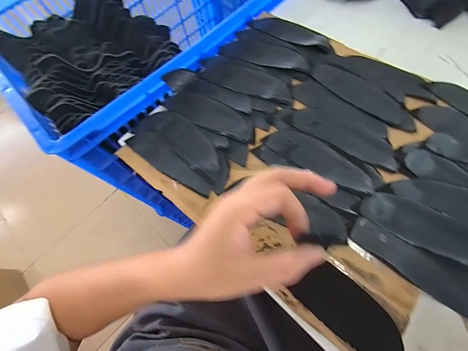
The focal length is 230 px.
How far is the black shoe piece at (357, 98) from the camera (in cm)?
32.4
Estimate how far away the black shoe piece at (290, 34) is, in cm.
37.5
